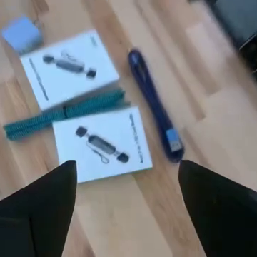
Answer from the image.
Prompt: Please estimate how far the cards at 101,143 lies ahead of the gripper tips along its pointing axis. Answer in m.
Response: 0.178 m

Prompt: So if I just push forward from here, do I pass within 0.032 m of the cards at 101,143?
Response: no

